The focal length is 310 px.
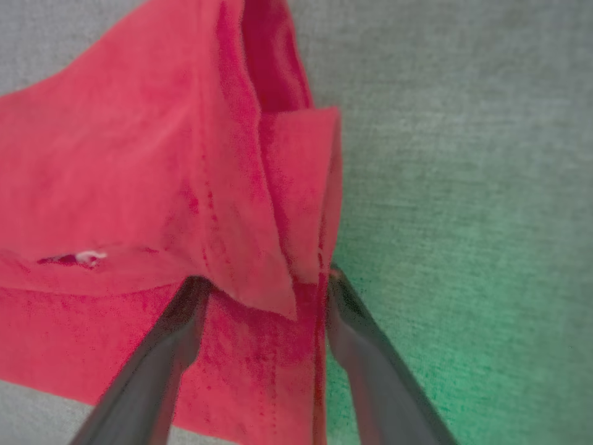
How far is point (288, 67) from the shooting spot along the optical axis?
0.284 feet

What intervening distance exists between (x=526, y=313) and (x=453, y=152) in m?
0.05

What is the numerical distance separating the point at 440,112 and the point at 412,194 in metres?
0.02

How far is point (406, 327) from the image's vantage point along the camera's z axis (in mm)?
94

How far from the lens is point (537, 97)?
0.08 m

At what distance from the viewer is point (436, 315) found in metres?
0.09

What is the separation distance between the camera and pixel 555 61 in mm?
80

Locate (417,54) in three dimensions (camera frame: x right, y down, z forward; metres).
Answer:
(0.032, -0.045, 0.084)

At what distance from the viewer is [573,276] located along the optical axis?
0.278ft

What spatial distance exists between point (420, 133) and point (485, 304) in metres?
0.05

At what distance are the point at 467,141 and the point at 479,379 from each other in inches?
2.64

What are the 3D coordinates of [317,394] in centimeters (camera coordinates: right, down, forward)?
(0.7, 5.7, 10.2)

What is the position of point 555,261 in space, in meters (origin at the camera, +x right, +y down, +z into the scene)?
(0.066, 0.010, 0.085)

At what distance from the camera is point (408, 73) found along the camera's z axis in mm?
85

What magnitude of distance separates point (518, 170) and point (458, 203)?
0.02 meters

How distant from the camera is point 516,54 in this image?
8.1 cm

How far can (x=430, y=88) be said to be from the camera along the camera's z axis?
0.278 feet
